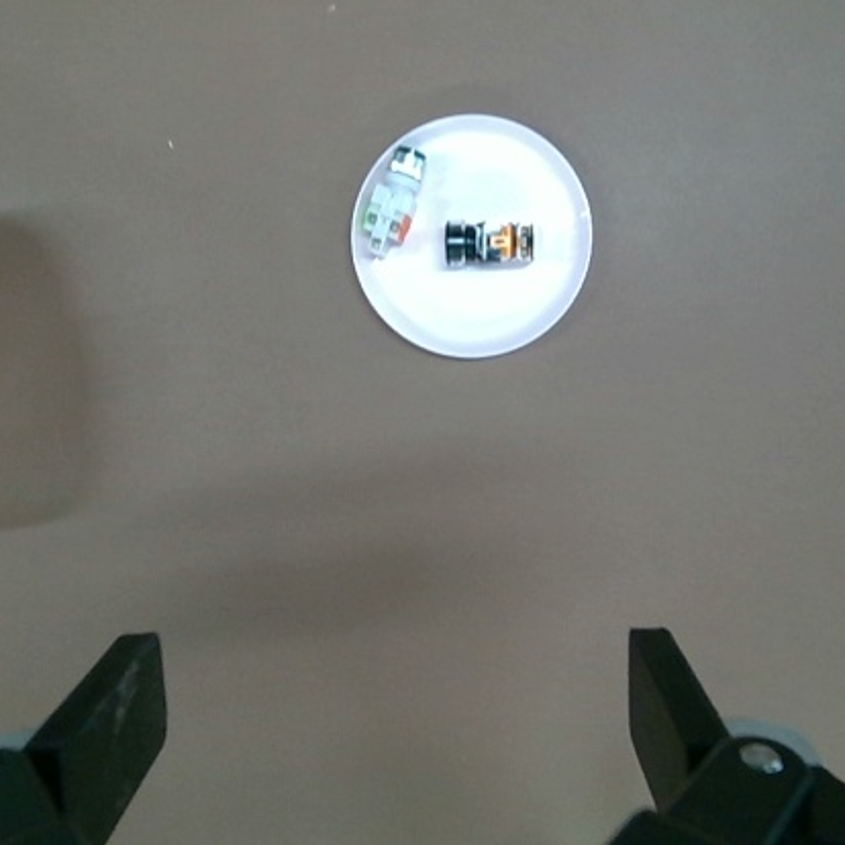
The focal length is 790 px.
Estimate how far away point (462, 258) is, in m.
0.594
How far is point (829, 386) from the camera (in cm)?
61.2
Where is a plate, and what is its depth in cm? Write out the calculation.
Pixel: (494, 172)
Endpoints: (471, 115), (471, 358)
Span in the image = 358 − 115 = 243 px
Actual span ≈ 18.6 cm
Distance = focal length × actual span ÷ span in the image = 790 × 18.6 ÷ 243 = 60.5 cm
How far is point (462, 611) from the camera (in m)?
0.638
